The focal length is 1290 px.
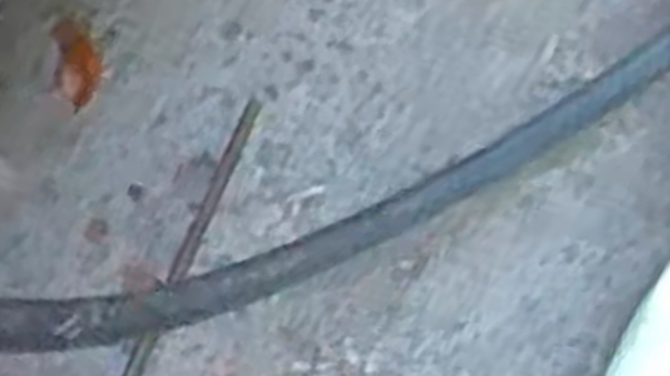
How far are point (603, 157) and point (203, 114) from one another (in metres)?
0.248

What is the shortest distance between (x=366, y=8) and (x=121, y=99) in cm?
16.9

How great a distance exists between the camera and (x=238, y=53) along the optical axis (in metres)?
0.830

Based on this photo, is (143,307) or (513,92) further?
(513,92)

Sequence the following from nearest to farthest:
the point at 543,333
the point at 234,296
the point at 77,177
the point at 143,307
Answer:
1. the point at 143,307
2. the point at 234,296
3. the point at 543,333
4. the point at 77,177

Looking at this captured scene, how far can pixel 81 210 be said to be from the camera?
780mm

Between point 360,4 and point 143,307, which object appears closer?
point 143,307

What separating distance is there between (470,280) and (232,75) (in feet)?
0.674

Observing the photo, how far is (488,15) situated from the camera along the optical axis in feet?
2.740

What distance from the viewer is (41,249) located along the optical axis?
77.4 cm

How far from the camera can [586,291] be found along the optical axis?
0.729 meters

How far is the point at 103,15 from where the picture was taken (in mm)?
855

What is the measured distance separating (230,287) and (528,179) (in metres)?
0.244

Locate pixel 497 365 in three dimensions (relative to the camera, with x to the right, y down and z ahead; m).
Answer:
(0.090, 0.099, 0.711)

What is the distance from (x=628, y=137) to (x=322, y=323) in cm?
21.9

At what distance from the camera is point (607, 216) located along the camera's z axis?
753mm

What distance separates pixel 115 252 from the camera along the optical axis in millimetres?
766

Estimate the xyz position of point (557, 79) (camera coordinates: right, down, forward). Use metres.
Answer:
(0.140, -0.068, 0.801)

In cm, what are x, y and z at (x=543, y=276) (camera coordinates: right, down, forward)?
(12.0, 5.1, 73.6)

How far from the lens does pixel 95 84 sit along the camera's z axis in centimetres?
82.6

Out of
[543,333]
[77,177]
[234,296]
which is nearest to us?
[234,296]

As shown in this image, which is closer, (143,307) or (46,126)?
(143,307)

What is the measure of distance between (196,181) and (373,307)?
0.135 metres
